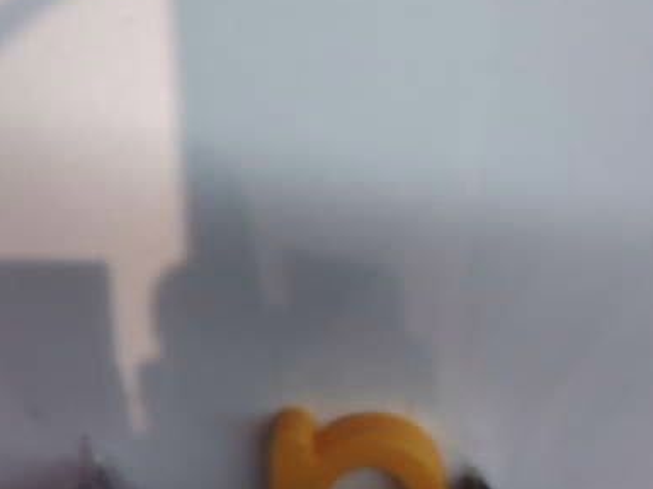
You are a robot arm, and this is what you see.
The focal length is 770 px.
Checking: how far is pixel (313, 308) from my camera right now? 9.5 cm
Could you estimate how far pixel (266, 29) is from the camera? 8.3 cm
Less than 20 cm from the camera: is that where pixel (114, 343) is? Write 1 for yes and 0 for no. 1
Find the depth of pixel (580, 374). 9.6 cm
I'm wondering how far pixel (313, 308) is from pixel (114, 343). 2.5 cm
How far is pixel (266, 29) away from pixel (580, 374)? 5.6 cm
Report the point-to-point distance between pixel (390, 381) and pixel (545, 26). 4.7 cm
